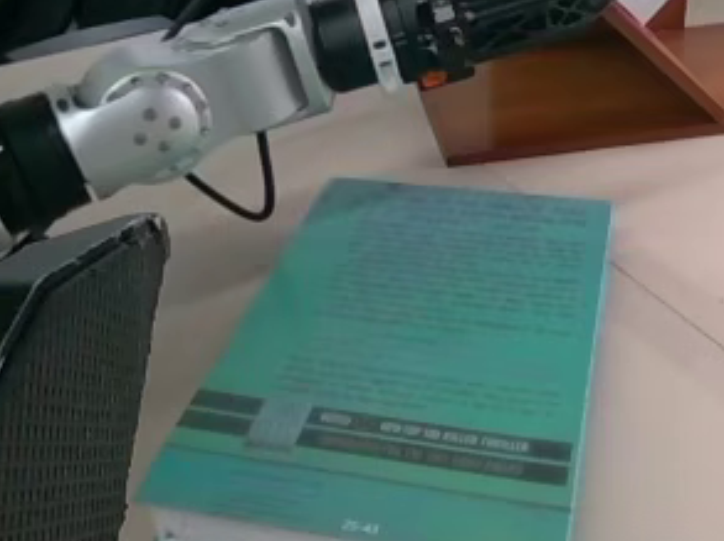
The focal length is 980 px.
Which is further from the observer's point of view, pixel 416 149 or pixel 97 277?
pixel 416 149

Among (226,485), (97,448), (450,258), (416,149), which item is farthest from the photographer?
(416,149)

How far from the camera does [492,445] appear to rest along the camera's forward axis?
15.53 inches

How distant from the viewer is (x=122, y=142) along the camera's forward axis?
44.1 cm

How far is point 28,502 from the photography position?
0.241 ft

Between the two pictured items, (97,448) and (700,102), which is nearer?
(97,448)

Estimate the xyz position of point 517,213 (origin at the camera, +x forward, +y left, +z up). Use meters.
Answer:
(0.524, -0.084, 0.031)

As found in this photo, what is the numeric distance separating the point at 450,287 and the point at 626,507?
137mm

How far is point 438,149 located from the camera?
0.630 m

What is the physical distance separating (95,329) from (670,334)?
0.420 m

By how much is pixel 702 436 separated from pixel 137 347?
36.4 centimetres

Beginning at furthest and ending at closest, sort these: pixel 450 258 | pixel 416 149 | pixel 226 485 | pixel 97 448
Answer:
pixel 416 149, pixel 450 258, pixel 226 485, pixel 97 448

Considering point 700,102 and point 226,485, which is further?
point 700,102

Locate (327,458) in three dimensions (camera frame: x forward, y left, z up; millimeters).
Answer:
(399, 13, -73)

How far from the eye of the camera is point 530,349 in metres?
0.436

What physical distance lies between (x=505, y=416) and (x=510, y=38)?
18.1cm

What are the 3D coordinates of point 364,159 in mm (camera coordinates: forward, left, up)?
(626, -2, 72)

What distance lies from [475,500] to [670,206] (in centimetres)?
26.2

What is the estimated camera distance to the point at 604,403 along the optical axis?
0.436 meters

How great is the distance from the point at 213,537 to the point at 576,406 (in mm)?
152

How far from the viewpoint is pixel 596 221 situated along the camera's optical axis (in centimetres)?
51.0

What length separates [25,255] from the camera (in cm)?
8.9

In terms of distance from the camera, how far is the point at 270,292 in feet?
1.588
